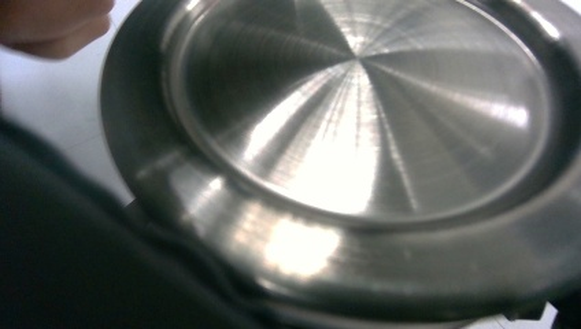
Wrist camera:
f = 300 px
Estimate the distance between the camera and the spot at (67, 89). In cm, please.
Answer:
24.6 cm.
I want to know how far the spot at (65, 63) is from the camera. In cm, please.
Answer:
26.6 cm.
Depth estimate for the spot at (81, 84), please. In cm, please.
Answer:
25.0 cm.
How far is the spot at (81, 84) located from the spot at (67, 89), in cm?
Answer:
1.1 cm.
closer to camera: the spot at (51, 73) or the spot at (74, 140)?
Answer:
The spot at (74, 140).
Can you tell how far the spot at (19, 110) is from the camera, in cm?
Answer:
23.6 cm.
In the actual world, the spot at (74, 140) is how far from the spot at (65, 63), in cm?
Answer:
9.9 cm.
Checking: how far is the spot at (103, 44) from my camera right now, in cm?
Answer:
27.6 cm.
